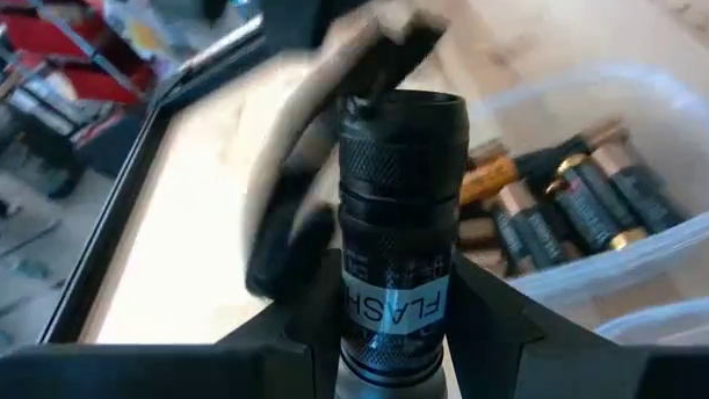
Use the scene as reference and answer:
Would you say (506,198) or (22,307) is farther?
(22,307)

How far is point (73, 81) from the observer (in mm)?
2370

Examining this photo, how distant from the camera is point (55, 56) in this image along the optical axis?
7.355 feet

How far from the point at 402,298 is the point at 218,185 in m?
0.32

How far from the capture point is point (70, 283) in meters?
0.34

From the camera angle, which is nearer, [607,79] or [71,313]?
[607,79]

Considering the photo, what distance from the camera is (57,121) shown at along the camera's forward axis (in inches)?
115.08

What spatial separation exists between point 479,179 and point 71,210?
3370 millimetres

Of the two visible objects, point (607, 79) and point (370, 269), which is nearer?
point (370, 269)

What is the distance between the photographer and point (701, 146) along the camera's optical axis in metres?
0.17

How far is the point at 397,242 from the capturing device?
7.4 centimetres

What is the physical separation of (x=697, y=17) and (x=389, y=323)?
0.26 m

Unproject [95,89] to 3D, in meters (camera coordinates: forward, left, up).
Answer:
(2.375, 1.626, 0.690)

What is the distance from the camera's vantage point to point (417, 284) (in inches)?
3.03

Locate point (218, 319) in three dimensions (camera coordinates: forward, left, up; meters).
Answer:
(0.261, 0.094, -0.083)

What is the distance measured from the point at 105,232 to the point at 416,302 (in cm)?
40.9

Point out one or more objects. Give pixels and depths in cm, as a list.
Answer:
- black flashlight [399,187]: 7.1 cm

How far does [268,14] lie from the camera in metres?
0.08
